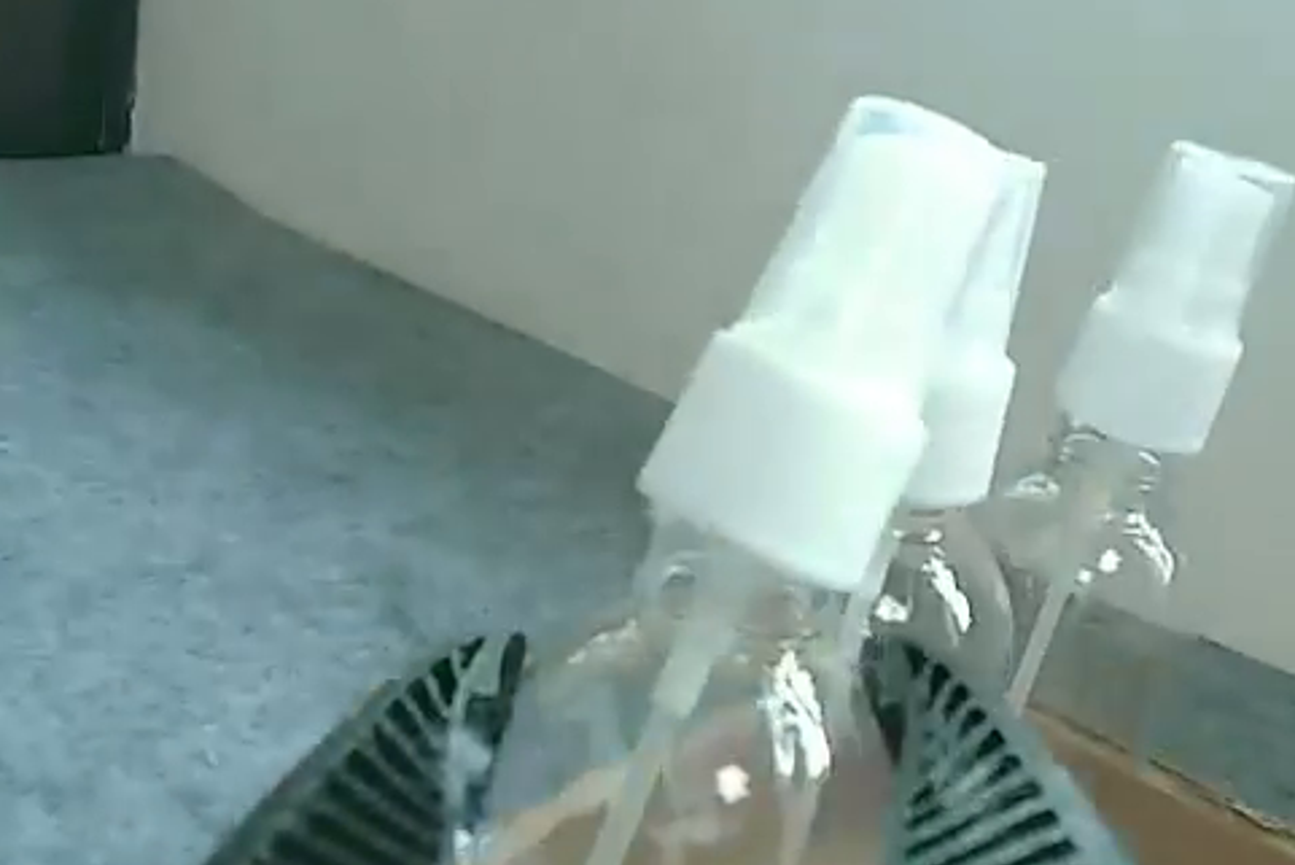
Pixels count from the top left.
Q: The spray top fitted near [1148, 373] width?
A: Maybe 0.019 meters.
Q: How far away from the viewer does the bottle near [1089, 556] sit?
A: It's roughly 0.184 meters from the lens.
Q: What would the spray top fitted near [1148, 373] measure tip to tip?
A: Around 0.043 meters long.
